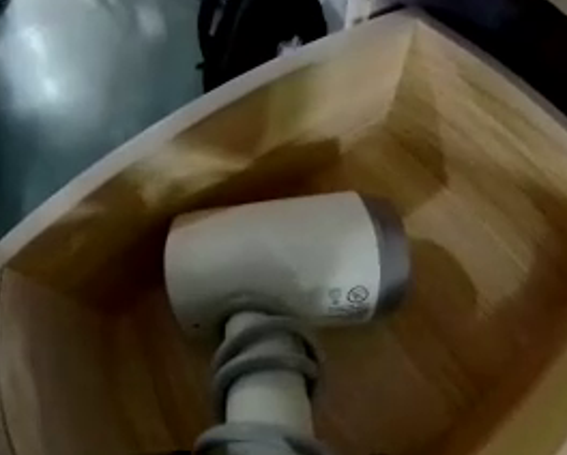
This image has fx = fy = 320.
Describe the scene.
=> A pale hair dryer with a grey end lies in an open wooden box or drawer, with its grey cord wrapped around the handle. Behind the box there is a shiny grey-green surface and some dark items.
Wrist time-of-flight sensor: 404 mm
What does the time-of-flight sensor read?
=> 404 mm
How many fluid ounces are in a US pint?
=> 16 fluid ounces
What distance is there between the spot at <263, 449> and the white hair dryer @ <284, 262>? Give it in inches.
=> 3.3 inches
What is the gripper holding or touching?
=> No gripper is clearly visible, so I can't see it holding or touching anything.
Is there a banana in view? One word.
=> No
